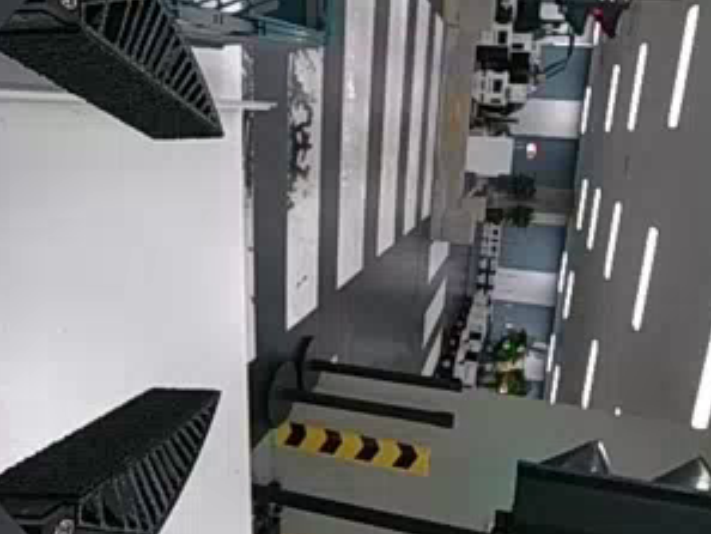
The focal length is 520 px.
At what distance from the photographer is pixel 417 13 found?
14.790 feet

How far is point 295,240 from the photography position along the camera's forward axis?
2.650 meters

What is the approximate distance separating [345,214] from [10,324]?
3.012 metres

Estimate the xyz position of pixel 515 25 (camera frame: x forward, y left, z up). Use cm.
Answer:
(868.2, -277.5, 418.7)

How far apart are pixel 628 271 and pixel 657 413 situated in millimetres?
2440

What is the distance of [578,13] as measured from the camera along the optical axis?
5.498 meters

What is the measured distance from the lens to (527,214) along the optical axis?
1306.9 cm

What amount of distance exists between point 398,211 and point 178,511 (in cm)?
422.2

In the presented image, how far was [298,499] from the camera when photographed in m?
1.753

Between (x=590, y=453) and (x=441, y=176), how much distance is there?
5.216 metres

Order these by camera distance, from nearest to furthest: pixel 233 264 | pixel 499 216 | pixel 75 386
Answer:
pixel 75 386, pixel 233 264, pixel 499 216

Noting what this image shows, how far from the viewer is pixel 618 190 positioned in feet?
26.155

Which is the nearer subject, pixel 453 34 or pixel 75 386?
pixel 75 386

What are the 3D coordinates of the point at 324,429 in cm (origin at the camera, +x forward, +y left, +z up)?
(261.3, 14.8, -81.1)

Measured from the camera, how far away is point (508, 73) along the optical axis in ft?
28.685

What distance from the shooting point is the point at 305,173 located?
2.652 meters

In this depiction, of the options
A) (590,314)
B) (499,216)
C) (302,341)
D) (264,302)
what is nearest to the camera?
(264,302)

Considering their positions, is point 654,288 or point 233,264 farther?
point 654,288

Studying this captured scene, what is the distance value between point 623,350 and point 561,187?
7214 mm

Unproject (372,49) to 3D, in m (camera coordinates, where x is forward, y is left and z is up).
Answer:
(3.425, -0.118, 1.447)

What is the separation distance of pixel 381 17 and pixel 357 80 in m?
0.640

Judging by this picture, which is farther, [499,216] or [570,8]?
[499,216]

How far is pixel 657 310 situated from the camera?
5253mm
